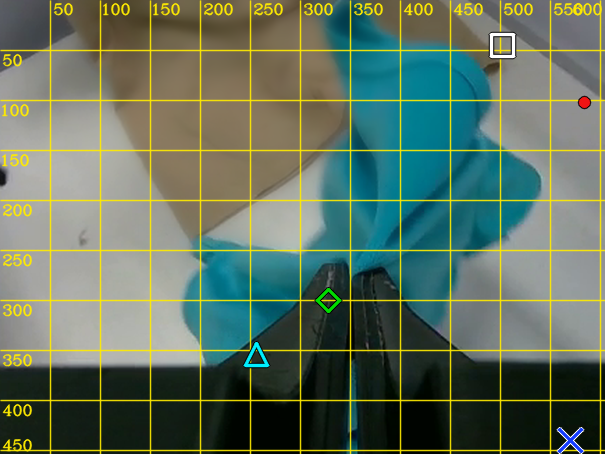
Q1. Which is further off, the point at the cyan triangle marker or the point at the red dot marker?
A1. The point at the red dot marker

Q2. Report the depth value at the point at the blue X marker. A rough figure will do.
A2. Approx. 30mm

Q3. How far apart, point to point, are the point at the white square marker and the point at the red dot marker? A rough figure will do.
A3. Approx. 125mm

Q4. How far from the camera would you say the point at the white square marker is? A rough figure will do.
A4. Approx. 660mm

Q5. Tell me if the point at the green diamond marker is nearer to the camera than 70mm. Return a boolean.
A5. False

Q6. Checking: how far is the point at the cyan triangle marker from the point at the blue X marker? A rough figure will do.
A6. Approx. 61mm

